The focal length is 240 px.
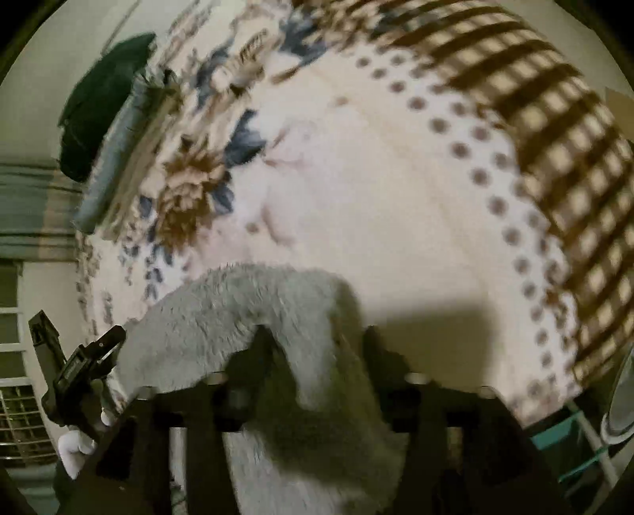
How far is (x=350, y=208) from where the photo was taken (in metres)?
0.153

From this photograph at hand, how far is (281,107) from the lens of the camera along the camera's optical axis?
0.179 metres

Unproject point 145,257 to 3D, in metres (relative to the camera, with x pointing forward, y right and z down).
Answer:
(0.302, -0.257, -0.017)

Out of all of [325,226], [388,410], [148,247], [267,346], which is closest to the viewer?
[388,410]

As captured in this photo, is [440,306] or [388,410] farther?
[440,306]

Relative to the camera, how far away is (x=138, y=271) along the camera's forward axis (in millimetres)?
316

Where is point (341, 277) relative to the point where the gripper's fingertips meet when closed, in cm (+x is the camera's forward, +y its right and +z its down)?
(2.7, 1.6, -3.1)

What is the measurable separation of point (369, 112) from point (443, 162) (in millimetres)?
63

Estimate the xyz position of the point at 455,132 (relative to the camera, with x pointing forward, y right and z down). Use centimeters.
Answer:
(11.7, 8.8, -8.6)

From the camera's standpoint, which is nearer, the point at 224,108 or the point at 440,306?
the point at 440,306

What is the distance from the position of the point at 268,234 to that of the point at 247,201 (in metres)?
0.039

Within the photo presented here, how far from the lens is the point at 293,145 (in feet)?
0.569

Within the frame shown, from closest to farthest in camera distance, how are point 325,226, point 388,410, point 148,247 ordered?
point 388,410 → point 325,226 → point 148,247

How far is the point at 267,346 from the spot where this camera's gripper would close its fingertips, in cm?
3.6

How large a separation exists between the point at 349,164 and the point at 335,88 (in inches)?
2.89

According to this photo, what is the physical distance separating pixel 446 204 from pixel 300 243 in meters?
0.101

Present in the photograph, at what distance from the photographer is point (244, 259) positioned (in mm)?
196

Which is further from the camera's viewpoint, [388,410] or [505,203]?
[505,203]

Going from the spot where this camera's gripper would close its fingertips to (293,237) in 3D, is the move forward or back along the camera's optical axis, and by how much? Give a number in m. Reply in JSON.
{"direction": "forward", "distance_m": 0.044}

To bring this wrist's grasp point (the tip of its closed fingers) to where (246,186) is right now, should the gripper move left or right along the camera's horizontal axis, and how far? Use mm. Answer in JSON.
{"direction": "left", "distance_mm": 61}

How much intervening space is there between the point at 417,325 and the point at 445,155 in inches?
4.18

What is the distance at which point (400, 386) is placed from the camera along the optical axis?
71 mm

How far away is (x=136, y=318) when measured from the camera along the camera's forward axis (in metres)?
0.327

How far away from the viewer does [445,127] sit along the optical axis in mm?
119

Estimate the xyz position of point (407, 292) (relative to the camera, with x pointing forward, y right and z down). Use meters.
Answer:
(0.138, 0.055, 0.014)

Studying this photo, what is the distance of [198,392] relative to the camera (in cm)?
6.7

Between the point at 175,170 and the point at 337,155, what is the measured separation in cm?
23.0
